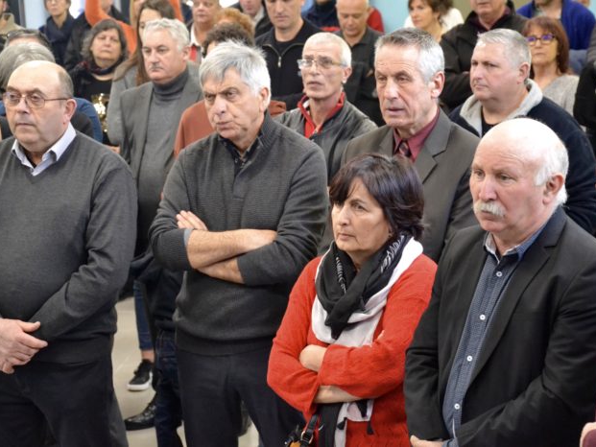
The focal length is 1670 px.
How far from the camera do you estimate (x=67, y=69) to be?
40.8 feet

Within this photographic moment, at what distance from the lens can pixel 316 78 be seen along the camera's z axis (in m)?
7.12

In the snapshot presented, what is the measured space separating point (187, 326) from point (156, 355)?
4.47 feet

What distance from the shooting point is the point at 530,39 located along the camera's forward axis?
8374mm

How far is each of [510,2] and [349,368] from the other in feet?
17.4

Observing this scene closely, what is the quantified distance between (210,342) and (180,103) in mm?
2587

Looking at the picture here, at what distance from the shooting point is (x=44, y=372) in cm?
569

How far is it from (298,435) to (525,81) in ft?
7.94

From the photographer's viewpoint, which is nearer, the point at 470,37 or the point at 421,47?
the point at 421,47

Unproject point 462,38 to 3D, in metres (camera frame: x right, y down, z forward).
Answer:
(0.90, -1.01, 9.16)

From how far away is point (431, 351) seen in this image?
14.4 feet

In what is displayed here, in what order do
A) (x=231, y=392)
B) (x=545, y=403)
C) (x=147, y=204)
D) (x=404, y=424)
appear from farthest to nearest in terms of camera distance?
(x=147, y=204)
(x=231, y=392)
(x=404, y=424)
(x=545, y=403)

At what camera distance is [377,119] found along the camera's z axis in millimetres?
9463

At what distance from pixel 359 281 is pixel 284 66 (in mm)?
4732

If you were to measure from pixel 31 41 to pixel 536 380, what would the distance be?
5.16m

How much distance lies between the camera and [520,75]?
6656mm

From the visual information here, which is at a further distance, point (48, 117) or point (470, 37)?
point (470, 37)

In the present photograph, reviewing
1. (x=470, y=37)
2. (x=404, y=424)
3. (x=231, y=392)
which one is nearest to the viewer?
(x=404, y=424)

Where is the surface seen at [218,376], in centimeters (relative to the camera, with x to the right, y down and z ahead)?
(-26, 50, 545)

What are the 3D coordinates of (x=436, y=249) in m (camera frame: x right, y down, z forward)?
(0.43, 0.08, 5.26)

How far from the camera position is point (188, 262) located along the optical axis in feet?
17.8

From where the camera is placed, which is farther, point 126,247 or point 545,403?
point 126,247

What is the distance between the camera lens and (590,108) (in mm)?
7538
